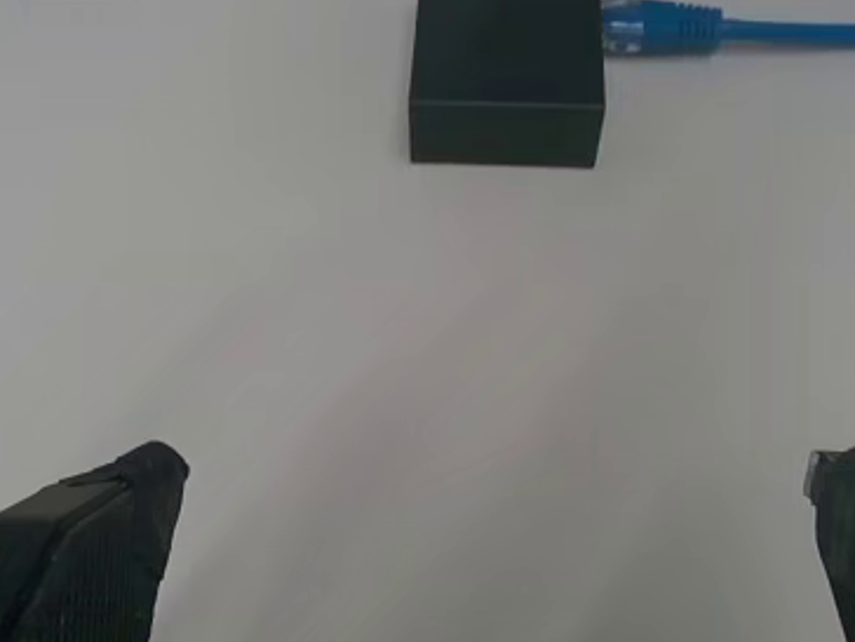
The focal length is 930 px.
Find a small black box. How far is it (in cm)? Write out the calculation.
Location: (506, 69)
Endpoints: (414, 59), (602, 59)
Apparent size = 602 - 414 = 188 px
True size ≈ 4.6 cm
Depth = focal length · true size / apparent size = 930 · 4.6 / 188 = 22.8 cm
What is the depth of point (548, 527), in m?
0.183
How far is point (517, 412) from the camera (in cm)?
19.8
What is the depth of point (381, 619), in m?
0.173
